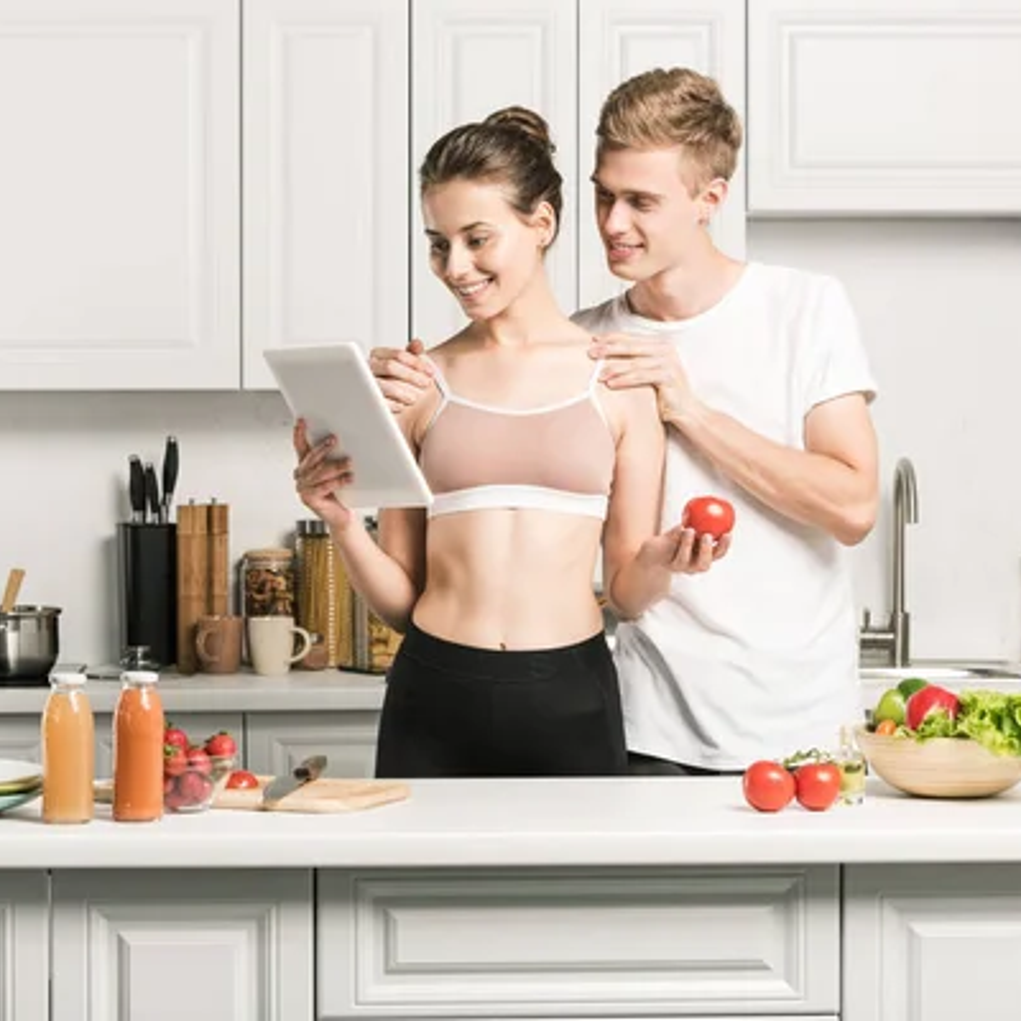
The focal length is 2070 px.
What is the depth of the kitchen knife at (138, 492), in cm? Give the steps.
Edge pixels: (135, 455), (138, 521)
Physical size parallel to the image plane ≈ 14.8 cm
Size in the image = sqrt((138 - 135)^2 + (521 - 455)^2) = 66 px
Distance = focal length * physical size / size in the image = 2070 * 14.8 / 66 = 464.2 cm
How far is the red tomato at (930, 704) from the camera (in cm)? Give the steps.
Edge pixels: (906, 707), (959, 707)
Physical size parallel to the image plane ≈ 6.8 cm
Size in the image = 959 - 906 = 53 px
Distance = focal length * physical size / size in the image = 2070 * 6.8 / 53 = 265.6 cm
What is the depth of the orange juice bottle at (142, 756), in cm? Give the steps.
Edge pixels: (138, 671), (138, 822)
Physical size parallel to the image plane ≈ 18.3 cm
Size in the image = 822 - 671 = 151 px
Distance = focal length * physical size / size in the image = 2070 * 18.3 / 151 = 250.9 cm
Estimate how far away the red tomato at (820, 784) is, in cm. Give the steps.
Edge pixels: (794, 787), (842, 787)
Physical size parallel to the image plane ≈ 6.0 cm
Size in the image = 842 - 794 = 48 px
Distance = focal length * physical size / size in the image = 2070 * 6.0 / 48 = 258.8 cm
